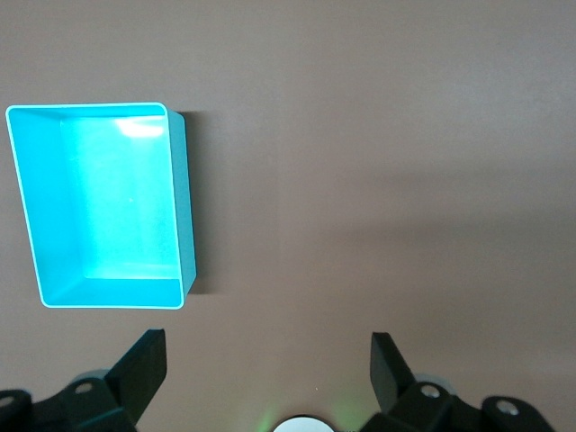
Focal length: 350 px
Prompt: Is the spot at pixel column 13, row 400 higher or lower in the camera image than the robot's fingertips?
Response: lower

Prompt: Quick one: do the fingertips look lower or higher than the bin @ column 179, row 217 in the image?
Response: lower

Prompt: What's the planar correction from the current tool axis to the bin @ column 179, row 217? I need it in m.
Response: 0.168 m left and 0.032 m up

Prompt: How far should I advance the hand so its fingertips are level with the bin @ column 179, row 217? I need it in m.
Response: 0.396 m

